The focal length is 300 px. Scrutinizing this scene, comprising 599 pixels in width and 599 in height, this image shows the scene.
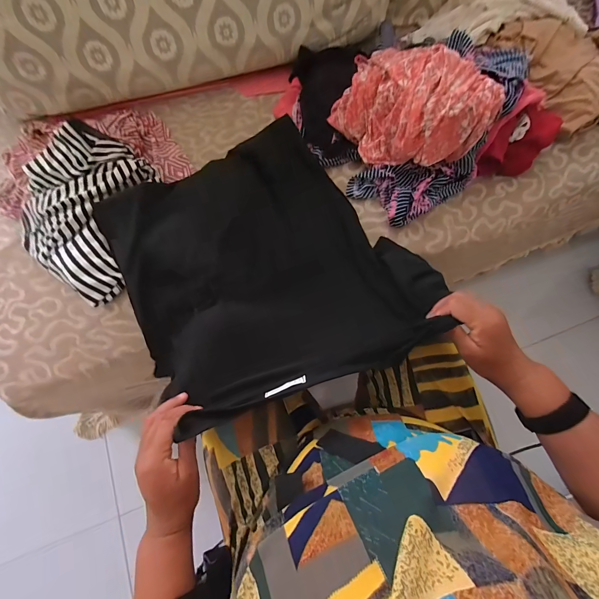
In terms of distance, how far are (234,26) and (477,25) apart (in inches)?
18.14

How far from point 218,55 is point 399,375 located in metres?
0.680

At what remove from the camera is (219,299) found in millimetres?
487

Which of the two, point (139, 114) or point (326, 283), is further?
point (139, 114)

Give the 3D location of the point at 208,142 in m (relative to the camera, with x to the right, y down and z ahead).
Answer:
(-0.186, -0.321, 0.609)

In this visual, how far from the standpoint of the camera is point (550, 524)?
23.5 centimetres

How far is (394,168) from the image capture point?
0.563 meters

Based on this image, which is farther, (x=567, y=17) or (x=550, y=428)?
(x=567, y=17)

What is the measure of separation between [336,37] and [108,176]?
0.545m

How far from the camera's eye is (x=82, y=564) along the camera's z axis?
1440 millimetres

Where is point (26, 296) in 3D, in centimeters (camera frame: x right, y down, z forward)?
(-47.9, -0.6, 52.1)

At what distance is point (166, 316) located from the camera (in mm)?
486

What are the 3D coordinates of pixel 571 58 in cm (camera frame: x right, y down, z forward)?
(50.9, -45.1, 55.7)

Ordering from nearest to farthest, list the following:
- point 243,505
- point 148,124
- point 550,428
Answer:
point 550,428
point 243,505
point 148,124

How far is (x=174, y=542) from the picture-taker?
32.1 centimetres

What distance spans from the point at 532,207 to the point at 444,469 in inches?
21.92

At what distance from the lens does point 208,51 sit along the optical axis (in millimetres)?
573

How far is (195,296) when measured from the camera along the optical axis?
0.490 metres

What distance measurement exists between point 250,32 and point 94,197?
429mm

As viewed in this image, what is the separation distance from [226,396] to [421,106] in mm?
543

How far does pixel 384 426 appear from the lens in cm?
39.0

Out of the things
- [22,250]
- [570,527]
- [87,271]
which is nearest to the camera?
[570,527]

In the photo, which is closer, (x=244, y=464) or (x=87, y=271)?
(x=244, y=464)
